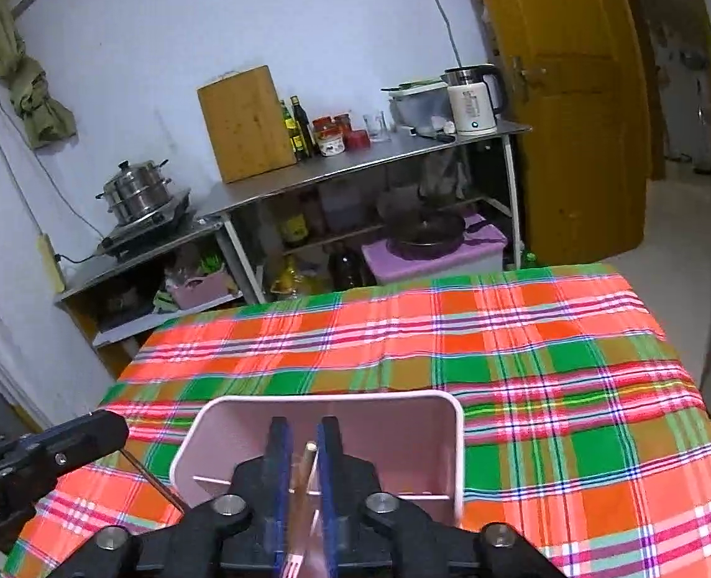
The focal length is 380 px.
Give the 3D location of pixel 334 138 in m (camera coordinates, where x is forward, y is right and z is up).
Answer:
(1.417, -0.066, 0.590)

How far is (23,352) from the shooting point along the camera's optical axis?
0.924 m

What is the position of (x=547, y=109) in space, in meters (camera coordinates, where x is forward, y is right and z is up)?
(1.246, 0.770, 0.714)

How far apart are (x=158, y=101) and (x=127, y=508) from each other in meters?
1.563

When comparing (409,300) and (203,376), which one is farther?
(409,300)

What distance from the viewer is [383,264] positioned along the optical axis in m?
1.418

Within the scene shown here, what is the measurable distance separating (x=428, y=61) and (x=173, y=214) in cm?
121.9

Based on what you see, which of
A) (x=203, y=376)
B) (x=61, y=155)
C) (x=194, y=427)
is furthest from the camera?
(x=61, y=155)

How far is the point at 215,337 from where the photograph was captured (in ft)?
1.792

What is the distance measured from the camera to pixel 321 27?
1.303 meters

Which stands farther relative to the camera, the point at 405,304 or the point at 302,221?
the point at 302,221

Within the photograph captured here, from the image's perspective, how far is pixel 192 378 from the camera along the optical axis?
45.6 cm

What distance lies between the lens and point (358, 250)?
1.631m

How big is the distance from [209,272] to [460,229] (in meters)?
0.913

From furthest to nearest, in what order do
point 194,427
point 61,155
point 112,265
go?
point 61,155, point 112,265, point 194,427

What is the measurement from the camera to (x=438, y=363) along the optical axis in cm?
37.2

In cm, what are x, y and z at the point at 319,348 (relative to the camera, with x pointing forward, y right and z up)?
(46.4, -4.4, -7.3)

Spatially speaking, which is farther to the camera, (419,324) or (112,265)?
(112,265)

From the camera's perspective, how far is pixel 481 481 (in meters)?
0.260

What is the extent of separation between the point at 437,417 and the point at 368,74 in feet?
5.156

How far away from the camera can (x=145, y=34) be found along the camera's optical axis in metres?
1.162

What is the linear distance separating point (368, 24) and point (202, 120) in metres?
0.806

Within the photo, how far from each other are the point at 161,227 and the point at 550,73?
1.562 m
